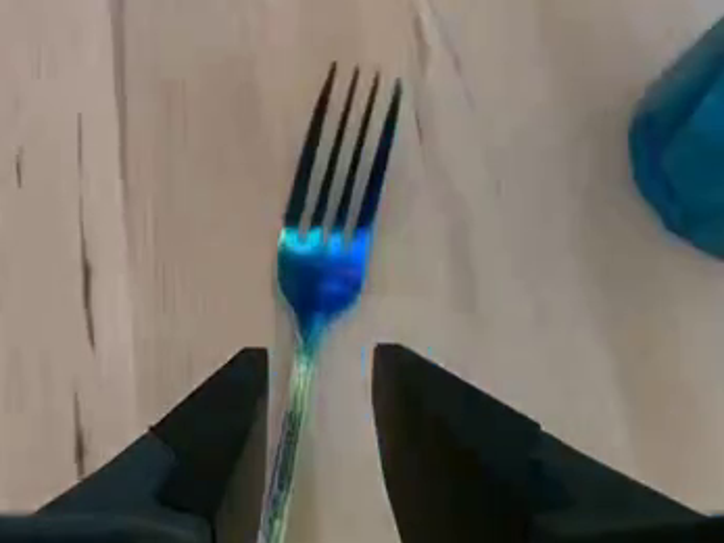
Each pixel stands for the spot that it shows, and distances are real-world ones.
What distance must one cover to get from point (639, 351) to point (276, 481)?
0.353 ft

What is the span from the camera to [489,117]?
208 mm

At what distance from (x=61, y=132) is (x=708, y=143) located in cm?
17.1

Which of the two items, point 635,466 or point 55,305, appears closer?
point 55,305

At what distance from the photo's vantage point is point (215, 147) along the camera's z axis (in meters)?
0.188

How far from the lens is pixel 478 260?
0.649 feet

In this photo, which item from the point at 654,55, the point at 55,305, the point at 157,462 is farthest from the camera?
the point at 654,55

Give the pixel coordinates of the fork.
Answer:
(328, 224)

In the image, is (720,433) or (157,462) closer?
(157,462)

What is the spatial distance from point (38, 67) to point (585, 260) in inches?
6.55

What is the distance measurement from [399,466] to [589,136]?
149 millimetres

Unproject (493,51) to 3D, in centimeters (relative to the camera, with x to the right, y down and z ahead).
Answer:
(3.9, -6.7, 21.3)

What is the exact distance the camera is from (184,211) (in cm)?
18.3

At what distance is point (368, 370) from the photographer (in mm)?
184

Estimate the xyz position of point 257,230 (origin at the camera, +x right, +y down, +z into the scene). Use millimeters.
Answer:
(-29, -11, 186)

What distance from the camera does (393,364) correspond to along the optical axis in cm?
10.2

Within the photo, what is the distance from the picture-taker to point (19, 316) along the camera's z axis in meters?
0.168

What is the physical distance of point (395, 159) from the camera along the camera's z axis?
0.199 metres
